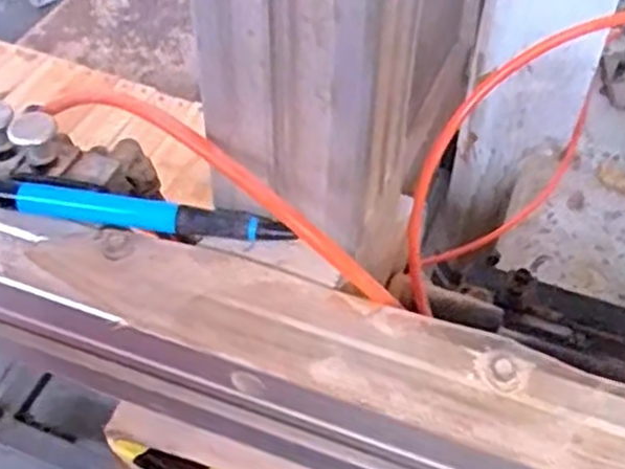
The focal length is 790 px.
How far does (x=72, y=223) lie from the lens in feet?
1.054

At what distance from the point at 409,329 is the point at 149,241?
11.0cm

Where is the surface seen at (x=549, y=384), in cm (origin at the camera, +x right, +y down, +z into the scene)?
(8.5, 5.4, 28.1)

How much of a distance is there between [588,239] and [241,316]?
57.9cm

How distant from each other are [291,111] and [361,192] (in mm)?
45

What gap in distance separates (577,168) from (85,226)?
2.148 feet

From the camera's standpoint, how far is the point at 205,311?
0.303 meters

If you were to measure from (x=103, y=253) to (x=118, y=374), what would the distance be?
0.065 meters

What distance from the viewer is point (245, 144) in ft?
1.003

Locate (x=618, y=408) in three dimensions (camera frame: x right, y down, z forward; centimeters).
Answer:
(10.8, 6.1, 27.4)

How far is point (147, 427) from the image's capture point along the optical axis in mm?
388

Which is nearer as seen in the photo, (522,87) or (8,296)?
(8,296)

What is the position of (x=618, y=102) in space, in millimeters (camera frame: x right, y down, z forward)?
(353, -153, 900)

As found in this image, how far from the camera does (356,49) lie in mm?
253

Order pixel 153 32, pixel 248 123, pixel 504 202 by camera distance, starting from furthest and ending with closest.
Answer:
pixel 153 32, pixel 504 202, pixel 248 123

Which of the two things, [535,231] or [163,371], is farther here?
[535,231]

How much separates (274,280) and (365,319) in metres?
0.040

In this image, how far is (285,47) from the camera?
0.264 metres

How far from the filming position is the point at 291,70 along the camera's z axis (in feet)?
0.888

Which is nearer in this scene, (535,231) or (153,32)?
(535,231)

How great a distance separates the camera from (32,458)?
1416 mm

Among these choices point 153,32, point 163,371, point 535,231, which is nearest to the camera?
point 163,371

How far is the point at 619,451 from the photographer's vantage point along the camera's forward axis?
267 mm
